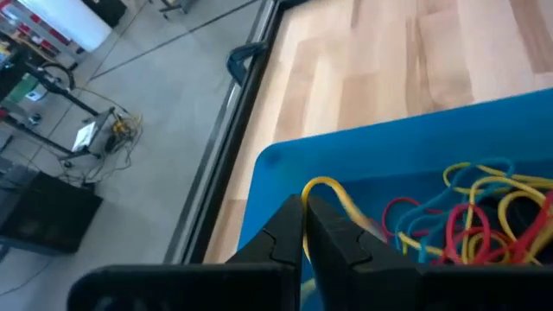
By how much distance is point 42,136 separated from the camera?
3.676 metres

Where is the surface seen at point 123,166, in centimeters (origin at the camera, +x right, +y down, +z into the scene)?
(-140.4, 7.3, 250.6)

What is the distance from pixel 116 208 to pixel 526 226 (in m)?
2.506

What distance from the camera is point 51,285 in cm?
206.7

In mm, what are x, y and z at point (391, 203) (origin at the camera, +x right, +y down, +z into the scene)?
(98, 39, 242)

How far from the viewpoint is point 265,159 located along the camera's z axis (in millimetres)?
265

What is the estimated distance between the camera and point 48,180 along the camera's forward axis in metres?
2.121

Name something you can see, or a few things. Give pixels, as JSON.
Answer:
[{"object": "thin yellow rubber band", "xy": [349, 205]}]

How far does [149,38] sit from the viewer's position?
395.2cm

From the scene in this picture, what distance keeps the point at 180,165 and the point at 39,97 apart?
11.960 feet

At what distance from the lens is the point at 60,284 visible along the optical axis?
201.0 cm

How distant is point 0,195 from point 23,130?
195.0 cm

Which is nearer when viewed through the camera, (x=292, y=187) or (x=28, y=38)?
(x=292, y=187)

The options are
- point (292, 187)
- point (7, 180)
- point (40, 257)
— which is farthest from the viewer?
point (40, 257)

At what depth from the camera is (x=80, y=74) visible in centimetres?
467.3

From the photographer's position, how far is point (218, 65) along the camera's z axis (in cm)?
260.4

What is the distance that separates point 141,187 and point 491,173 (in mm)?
2331

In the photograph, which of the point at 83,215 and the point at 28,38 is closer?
the point at 83,215
